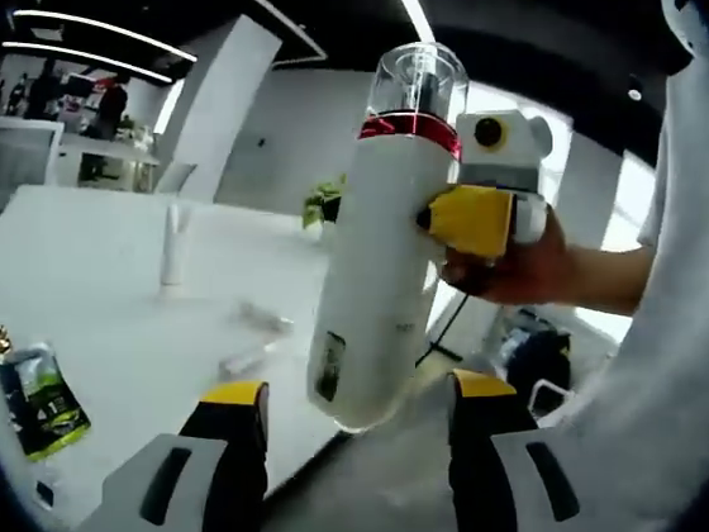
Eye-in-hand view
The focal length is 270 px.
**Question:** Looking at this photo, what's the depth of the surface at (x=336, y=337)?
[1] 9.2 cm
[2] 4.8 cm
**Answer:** [1]

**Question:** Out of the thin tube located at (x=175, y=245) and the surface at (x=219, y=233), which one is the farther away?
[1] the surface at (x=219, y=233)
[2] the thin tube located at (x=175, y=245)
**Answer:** [1]

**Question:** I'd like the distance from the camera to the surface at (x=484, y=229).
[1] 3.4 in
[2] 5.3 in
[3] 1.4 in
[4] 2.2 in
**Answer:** [1]

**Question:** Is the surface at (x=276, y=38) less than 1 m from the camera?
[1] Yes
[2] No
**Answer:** [2]

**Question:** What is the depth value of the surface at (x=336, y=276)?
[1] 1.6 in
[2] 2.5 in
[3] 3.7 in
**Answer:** [3]

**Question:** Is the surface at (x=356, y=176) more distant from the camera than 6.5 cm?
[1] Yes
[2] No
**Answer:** [1]

